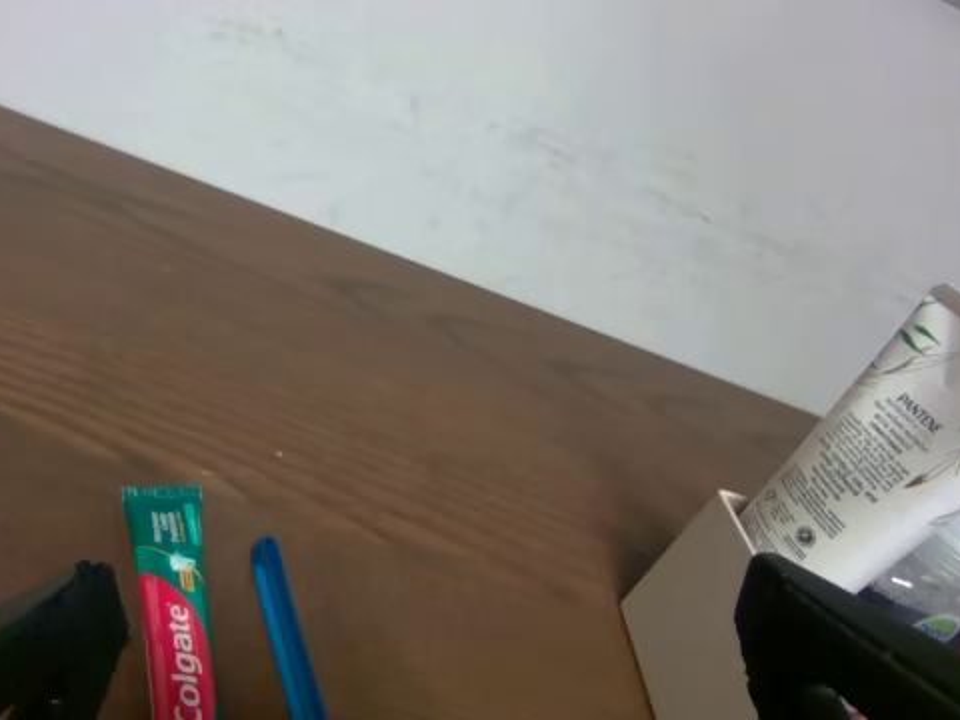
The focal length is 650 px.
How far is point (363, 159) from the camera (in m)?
0.577
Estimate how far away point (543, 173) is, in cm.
57.4
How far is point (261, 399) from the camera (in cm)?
38.3
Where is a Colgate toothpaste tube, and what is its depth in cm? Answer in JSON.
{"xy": [163, 509], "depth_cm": 28.3}
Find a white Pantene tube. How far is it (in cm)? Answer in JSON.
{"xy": [937, 427], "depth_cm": 24.2}
